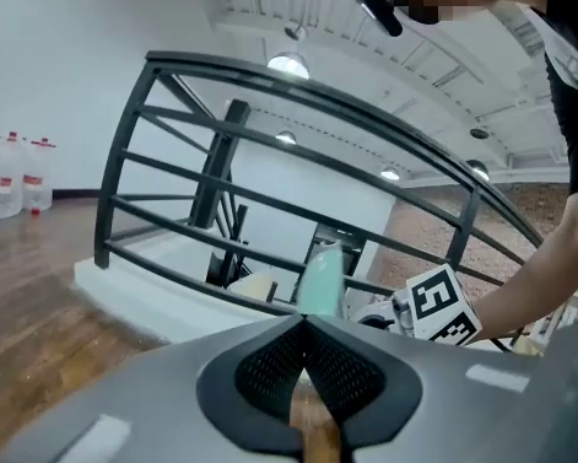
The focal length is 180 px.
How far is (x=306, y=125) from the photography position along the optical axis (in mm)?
4939

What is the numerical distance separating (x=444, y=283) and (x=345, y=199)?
18.416 feet

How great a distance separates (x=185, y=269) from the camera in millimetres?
1292

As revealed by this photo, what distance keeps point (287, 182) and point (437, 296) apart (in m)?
5.35

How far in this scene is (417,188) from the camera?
4653 mm

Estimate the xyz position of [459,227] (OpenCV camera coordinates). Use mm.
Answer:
(698, -12, 589)

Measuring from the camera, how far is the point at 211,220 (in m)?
1.62

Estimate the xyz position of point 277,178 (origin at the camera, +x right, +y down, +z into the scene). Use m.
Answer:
(-0.328, -1.537, 5.258)

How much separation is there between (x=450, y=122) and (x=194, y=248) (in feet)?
13.75

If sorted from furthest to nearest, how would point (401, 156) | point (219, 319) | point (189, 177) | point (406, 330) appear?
point (401, 156), point (219, 319), point (189, 177), point (406, 330)

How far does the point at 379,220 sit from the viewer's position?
565.2 centimetres

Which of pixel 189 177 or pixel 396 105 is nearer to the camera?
pixel 189 177

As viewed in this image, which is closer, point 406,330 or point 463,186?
point 406,330

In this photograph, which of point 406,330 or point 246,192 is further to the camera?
point 246,192

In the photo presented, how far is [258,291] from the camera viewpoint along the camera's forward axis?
11.769ft

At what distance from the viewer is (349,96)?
48.3 centimetres

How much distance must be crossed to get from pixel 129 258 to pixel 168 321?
0.902 ft

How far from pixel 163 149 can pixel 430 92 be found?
145.24 inches

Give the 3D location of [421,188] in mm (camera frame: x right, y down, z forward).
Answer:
(3791, -1231, 4505)

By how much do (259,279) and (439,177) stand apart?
5068 millimetres

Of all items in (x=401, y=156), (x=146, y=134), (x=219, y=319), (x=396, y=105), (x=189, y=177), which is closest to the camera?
(x=189, y=177)

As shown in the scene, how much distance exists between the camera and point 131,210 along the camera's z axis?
55.2 centimetres

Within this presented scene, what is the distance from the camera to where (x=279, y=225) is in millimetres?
5545
